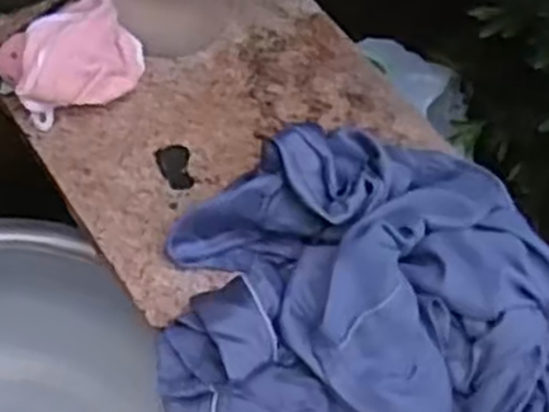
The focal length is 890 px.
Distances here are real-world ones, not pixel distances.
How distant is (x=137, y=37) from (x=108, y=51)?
0.059m

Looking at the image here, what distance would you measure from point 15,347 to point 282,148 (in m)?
0.330

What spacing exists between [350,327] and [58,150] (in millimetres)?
267

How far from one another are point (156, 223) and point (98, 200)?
0.156 feet

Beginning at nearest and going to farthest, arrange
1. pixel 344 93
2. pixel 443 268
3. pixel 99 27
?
pixel 443 268 → pixel 99 27 → pixel 344 93

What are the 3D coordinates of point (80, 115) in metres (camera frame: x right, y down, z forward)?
(-0.156, -0.072, 0.705)

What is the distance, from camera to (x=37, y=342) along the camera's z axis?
782 mm

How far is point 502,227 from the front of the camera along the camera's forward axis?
622 mm

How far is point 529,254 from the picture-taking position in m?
0.608

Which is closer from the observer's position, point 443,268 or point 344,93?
point 443,268

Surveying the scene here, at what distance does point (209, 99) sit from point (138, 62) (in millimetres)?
66

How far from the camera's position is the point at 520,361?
0.575m

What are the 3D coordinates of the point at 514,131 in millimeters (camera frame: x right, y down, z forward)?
(226, -72, 858)

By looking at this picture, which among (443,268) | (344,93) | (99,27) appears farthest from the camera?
(344,93)

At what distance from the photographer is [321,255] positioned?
62.0 centimetres

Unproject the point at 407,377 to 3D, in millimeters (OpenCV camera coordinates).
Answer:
(86, 111, 592)

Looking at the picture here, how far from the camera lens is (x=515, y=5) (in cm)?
72.3

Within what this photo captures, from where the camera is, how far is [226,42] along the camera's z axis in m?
0.761

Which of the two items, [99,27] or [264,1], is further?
[264,1]

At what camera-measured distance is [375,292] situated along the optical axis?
592 millimetres

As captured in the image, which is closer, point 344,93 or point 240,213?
point 240,213

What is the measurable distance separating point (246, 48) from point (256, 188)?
0.621ft

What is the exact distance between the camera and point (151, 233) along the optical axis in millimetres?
658
